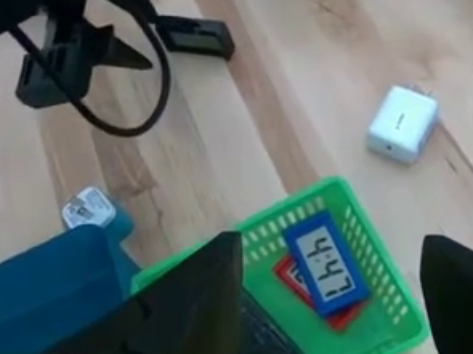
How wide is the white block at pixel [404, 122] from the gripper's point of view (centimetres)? ~4.1 cm
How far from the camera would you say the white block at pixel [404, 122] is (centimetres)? ~37.7 cm
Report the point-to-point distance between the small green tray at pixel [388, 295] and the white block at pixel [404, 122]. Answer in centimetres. ~12.5 cm
